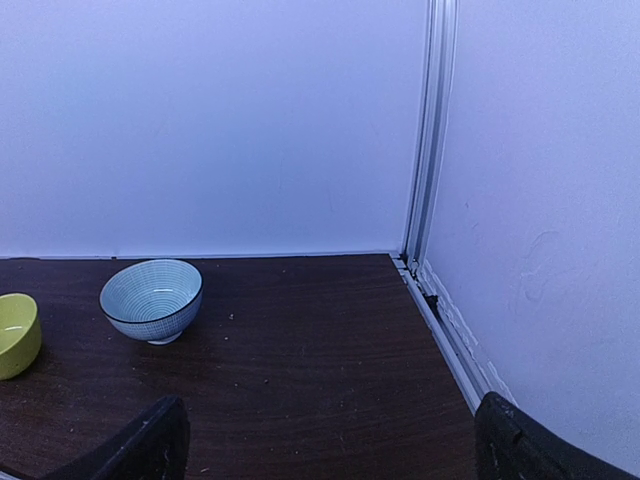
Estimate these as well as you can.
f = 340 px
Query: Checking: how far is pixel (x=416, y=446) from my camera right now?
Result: ~0.229 metres
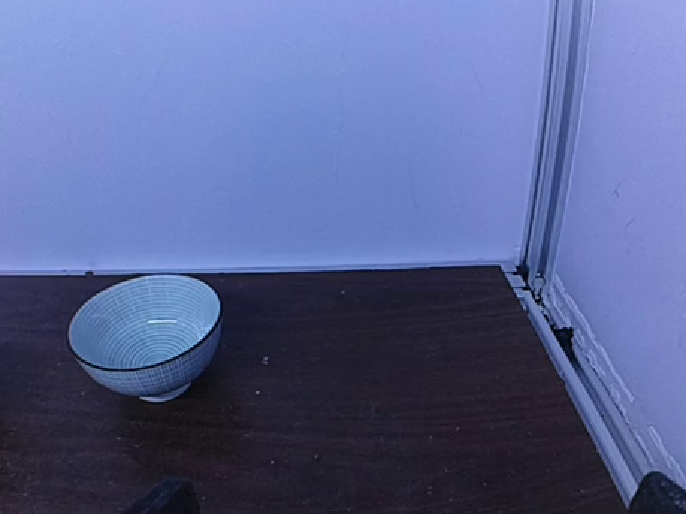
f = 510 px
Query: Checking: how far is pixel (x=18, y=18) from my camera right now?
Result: ~0.393 metres
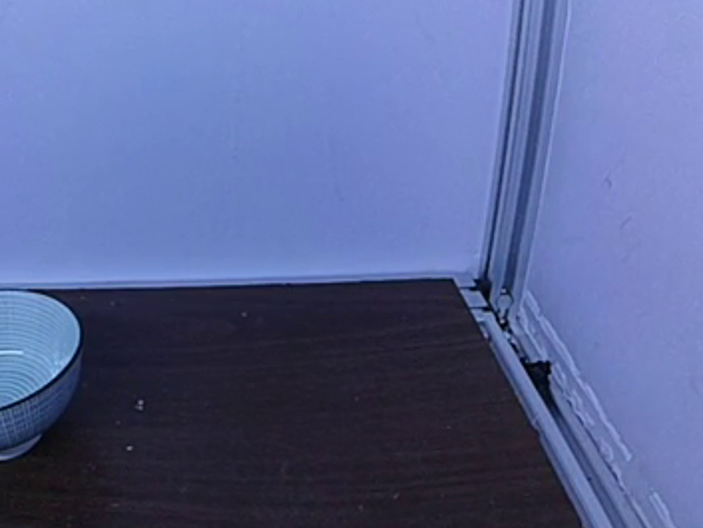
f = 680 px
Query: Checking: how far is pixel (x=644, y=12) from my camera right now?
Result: ~0.342 metres
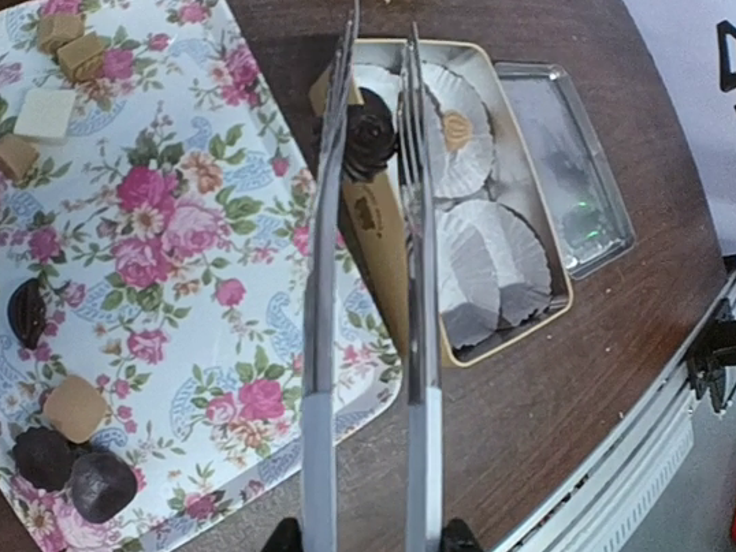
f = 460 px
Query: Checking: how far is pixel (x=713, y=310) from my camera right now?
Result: ~0.532 metres
